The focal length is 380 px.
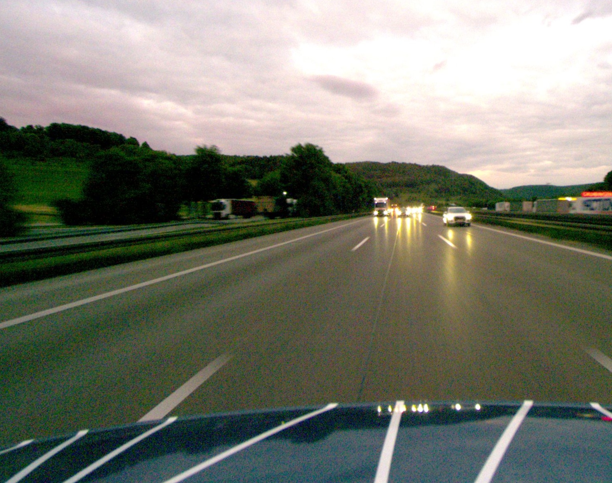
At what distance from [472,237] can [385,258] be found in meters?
8.23

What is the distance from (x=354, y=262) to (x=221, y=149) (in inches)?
2952

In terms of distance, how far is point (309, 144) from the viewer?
58.4m

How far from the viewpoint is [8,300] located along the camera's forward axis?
9.60m

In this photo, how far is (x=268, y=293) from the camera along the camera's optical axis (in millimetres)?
8214

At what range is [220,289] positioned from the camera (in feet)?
30.1

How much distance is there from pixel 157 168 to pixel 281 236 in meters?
48.0

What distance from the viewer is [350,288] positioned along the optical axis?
26.5 ft

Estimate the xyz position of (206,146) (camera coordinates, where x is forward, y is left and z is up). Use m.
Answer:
(81.85, 18.54, 19.23)

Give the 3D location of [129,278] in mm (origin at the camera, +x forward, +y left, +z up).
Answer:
(11595, 4402, -912)

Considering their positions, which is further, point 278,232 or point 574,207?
point 574,207

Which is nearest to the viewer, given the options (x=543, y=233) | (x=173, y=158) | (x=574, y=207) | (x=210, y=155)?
(x=543, y=233)

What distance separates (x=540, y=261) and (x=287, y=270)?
7180mm

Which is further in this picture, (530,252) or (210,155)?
(210,155)

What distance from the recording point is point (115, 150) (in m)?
69.6

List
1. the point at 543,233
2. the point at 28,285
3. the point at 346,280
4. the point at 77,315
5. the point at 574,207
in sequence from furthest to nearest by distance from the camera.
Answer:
1. the point at 574,207
2. the point at 543,233
3. the point at 28,285
4. the point at 346,280
5. the point at 77,315

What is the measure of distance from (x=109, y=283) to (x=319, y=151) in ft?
160

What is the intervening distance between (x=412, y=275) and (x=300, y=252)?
703cm

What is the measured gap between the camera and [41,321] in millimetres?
7539

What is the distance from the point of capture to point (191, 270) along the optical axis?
12440mm

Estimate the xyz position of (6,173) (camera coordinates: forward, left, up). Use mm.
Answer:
(48049, 29741, 7453)

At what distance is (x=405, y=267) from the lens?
33.4ft

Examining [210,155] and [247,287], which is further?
[210,155]
